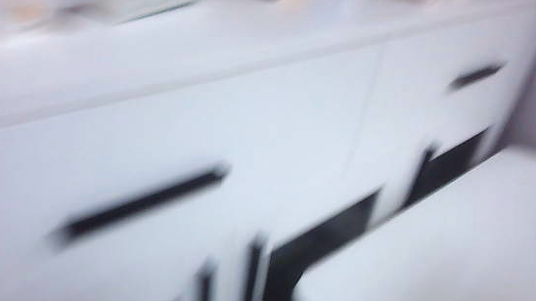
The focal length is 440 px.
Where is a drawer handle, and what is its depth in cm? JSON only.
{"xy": [80, 227], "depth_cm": 32.3}
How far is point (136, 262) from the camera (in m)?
0.407
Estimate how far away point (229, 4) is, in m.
0.423
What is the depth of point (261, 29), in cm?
38.0
